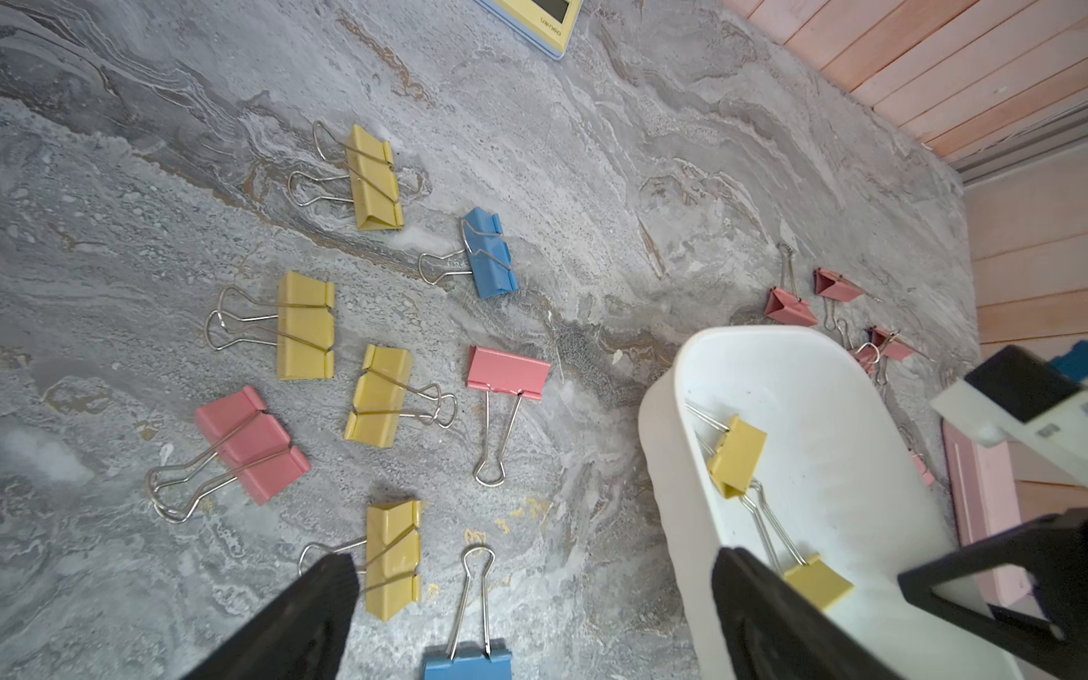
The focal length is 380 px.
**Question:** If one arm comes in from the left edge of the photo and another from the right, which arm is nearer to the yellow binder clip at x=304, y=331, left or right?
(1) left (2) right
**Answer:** 1

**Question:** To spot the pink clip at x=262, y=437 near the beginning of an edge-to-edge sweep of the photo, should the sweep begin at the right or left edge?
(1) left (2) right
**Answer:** 1

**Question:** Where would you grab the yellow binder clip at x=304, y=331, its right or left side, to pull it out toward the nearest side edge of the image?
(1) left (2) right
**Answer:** 1

